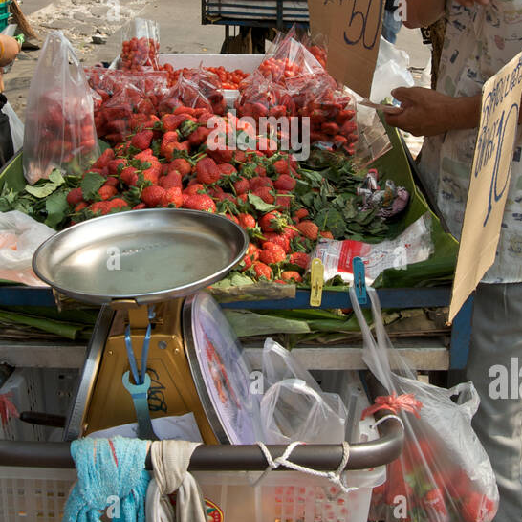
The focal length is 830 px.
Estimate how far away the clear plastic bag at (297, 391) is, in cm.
200.8
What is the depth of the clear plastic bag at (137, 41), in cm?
397.5
